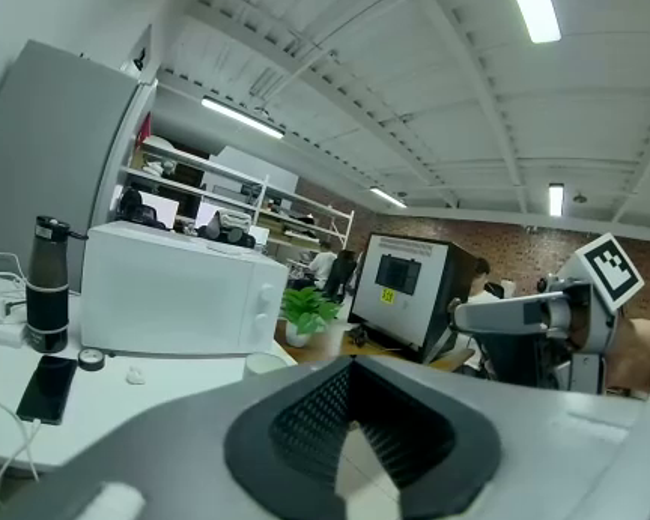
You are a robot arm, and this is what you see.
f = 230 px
I want the one farther from the camera, the point at (437, 302) or the point at (425, 108). Answer: The point at (425, 108) sits farther back.
In this picture, how far from the camera is the point at (456, 349)? Answer: Looks like 1.04m.
Please report the distance between the lens and the point at (452, 102). Answer: 1.92m or so.
